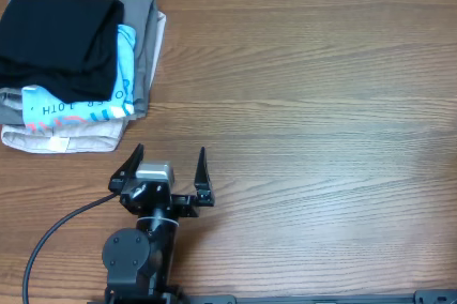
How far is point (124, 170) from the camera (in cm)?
70.7
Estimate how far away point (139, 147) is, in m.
0.75
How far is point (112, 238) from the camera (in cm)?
58.9
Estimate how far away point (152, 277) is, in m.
0.64
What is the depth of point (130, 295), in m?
0.62
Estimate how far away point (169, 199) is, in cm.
68.2
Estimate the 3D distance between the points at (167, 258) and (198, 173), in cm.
12.2
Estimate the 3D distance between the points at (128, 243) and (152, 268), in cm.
4.9
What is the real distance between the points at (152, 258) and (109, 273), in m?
0.05
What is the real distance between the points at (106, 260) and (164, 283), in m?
0.10
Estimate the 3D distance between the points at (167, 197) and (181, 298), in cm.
14.6
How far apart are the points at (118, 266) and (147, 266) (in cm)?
3.4
